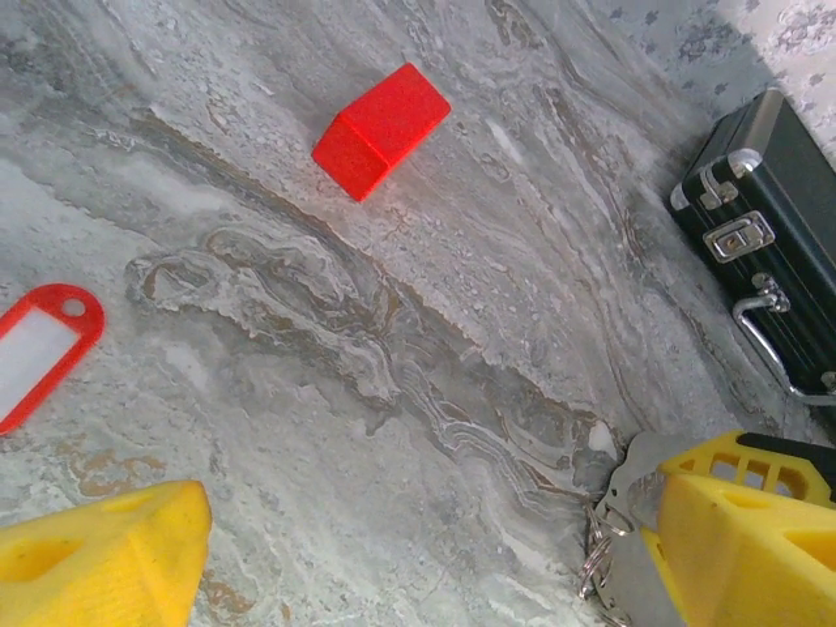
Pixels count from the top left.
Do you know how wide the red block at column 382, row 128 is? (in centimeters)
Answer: 3.0 cm
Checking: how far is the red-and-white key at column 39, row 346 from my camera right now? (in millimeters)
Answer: 144 mm
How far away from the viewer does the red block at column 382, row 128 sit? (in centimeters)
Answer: 20.7 cm
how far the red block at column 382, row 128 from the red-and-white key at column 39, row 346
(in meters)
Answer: 0.140 m
